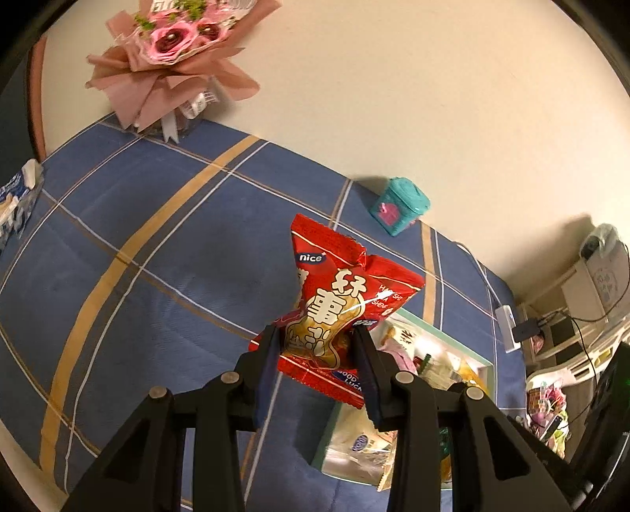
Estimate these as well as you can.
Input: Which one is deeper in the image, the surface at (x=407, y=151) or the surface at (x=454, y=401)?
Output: The surface at (x=407, y=151) sits farther back.
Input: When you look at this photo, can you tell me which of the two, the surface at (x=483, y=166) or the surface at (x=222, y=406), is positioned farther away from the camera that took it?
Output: My answer is the surface at (x=483, y=166).
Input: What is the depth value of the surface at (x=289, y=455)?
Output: It's roughly 19.7 cm from the lens.
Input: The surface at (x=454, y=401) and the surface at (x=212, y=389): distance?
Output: About 8.3 cm, straight-line.
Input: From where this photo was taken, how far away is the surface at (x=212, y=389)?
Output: Looks like 6.9 cm.
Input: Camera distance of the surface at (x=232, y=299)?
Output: Roughly 26.8 cm.
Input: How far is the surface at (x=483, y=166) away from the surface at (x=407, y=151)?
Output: Close to 17.4 cm.
